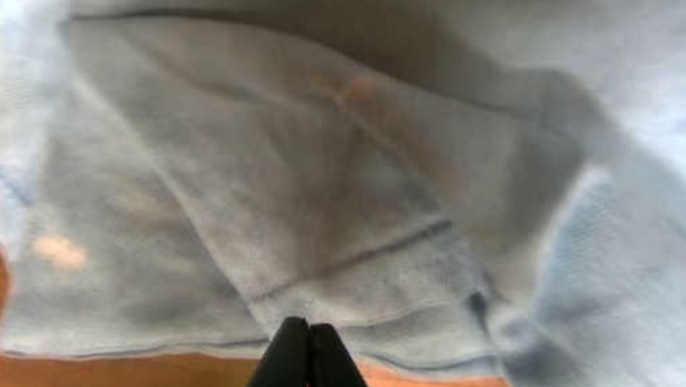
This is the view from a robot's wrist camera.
Input: Compute the depth of pixel (325, 273) in camera coordinates. [mm] Leave out the unit.
Output: 115
Input: If you stretched a string from pixel (681, 202) straight to pixel (325, 273), how long would it be in mm? Leave out the unit.
Output: 79
Input: Give the depth of pixel (285, 322) relative to the camera. [mm] Leave out the unit.
Output: 90
